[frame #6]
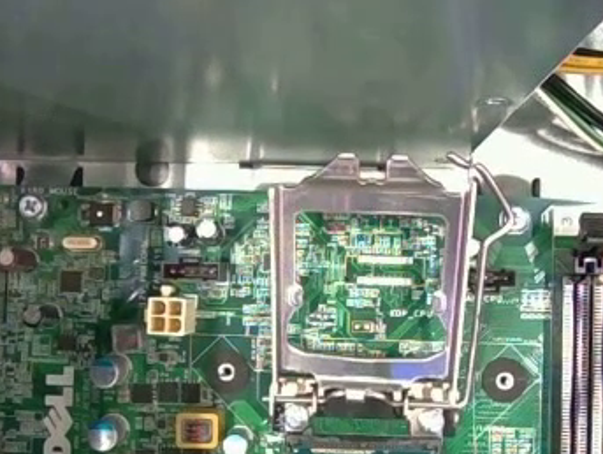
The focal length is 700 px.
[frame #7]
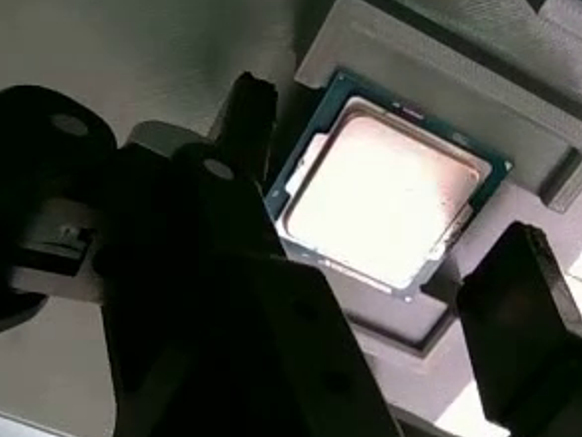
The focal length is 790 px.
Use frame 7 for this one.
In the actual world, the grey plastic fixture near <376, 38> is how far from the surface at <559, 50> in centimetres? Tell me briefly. Estimated: 3.6 cm.
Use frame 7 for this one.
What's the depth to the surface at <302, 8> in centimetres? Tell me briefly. About 14.2 cm.
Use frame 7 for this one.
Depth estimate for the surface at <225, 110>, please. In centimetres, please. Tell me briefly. 13.5 cm from the camera.
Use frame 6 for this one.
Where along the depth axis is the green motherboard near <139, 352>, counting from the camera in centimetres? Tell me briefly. 19.2 cm.
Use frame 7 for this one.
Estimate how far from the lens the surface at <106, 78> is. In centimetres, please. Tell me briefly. It's about 15.1 cm away.
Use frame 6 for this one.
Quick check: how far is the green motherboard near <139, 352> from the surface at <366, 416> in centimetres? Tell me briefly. It's about 6.4 cm.
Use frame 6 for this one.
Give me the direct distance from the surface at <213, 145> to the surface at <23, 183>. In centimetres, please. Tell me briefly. 6.7 cm
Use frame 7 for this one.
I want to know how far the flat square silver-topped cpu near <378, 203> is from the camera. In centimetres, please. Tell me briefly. About 14.7 cm.
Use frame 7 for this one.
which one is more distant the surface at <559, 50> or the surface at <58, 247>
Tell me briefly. The surface at <559, 50> is the more distant one.
